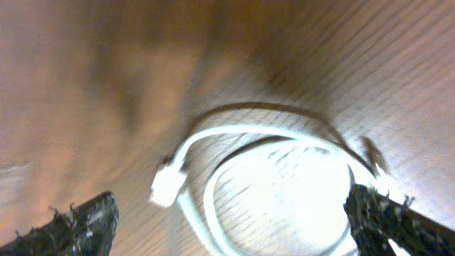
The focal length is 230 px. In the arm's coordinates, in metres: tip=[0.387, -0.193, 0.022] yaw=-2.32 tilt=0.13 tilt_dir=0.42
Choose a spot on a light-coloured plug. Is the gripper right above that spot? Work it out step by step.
Light-coloured plug: at (169, 177)
Where the gripper would land: (232, 171)
Gap right in the picture ~ -0.036 m
Gap up in the picture ~ -0.007 m
Picture right, in the arm's axes = (cos(yaw), sin(yaw)) = (cos(-2.32), sin(-2.32)) = (-0.681, -0.732)
Picture up, in the arm's axes = (-sin(yaw), cos(yaw)) = (0.732, -0.681)
Move = gap right * picture right + gap up * picture up = -0.036 * (-0.681, -0.732) + (-0.007) * (0.732, -0.681) = (0.019, 0.031) m
Target = tip + move = (0.387, -0.193) + (0.019, 0.031) = (0.406, -0.162) m
Length of the move = sqrt(0.019**2 + 0.031**2) = 0.036 m
Lined up (within 0.02 m)? 0.036 >= 0.02, so no
